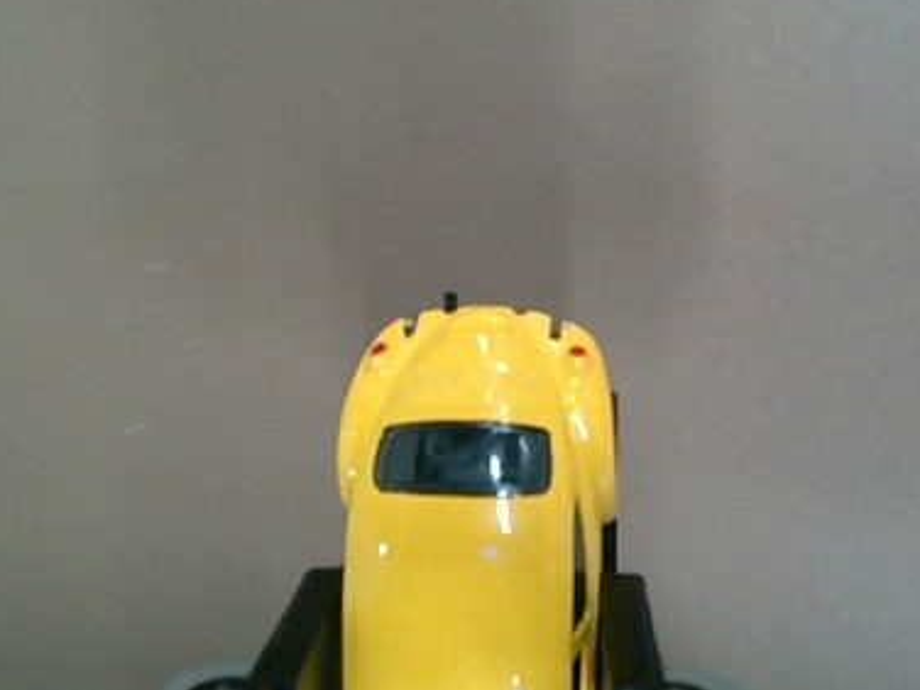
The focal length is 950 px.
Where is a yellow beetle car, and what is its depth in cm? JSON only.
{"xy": [478, 444], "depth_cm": 14.0}
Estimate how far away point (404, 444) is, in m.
0.14
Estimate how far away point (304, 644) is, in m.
0.13
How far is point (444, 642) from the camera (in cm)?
13.6
